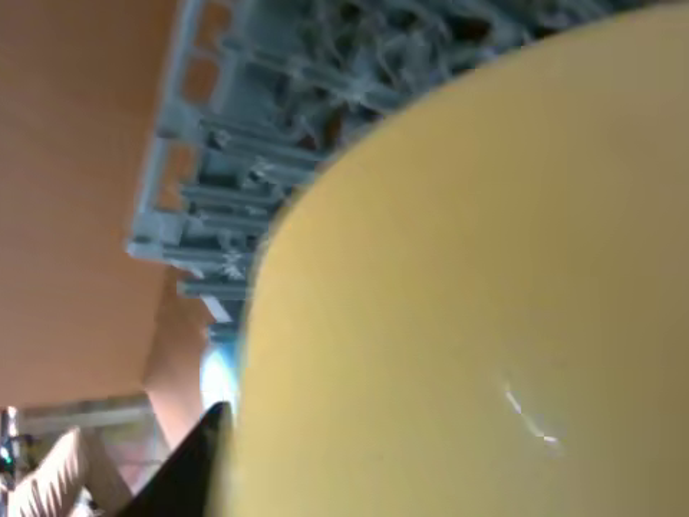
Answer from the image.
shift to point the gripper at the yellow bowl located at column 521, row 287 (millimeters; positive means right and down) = [34, -40]
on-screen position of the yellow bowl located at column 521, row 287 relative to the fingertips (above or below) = above
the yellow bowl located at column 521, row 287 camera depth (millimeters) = 66
